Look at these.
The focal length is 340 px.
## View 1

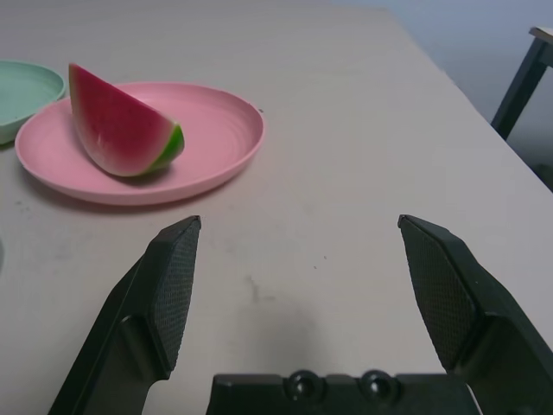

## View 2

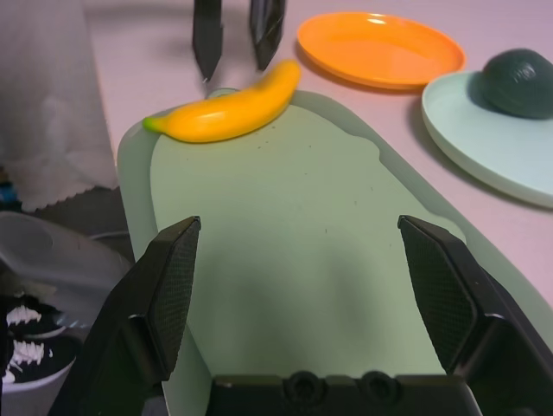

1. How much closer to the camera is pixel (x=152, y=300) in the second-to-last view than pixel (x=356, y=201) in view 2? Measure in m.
0.174 m
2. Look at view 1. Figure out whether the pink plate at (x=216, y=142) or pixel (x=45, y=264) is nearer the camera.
pixel (x=45, y=264)
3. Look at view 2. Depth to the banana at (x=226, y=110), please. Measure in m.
0.284 m
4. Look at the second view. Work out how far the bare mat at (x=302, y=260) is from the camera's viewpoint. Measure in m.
0.217 m
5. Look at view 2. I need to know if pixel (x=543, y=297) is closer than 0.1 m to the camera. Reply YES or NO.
NO
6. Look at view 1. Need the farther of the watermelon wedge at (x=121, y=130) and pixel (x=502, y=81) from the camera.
pixel (x=502, y=81)
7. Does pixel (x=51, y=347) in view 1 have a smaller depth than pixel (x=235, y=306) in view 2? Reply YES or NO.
YES
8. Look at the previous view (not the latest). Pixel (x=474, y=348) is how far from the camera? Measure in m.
0.080 m
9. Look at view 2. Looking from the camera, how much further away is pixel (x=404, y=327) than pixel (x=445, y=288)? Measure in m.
0.097 m
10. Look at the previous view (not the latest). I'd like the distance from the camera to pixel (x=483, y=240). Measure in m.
0.236 m
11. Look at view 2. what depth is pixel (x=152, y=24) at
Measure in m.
0.464 m
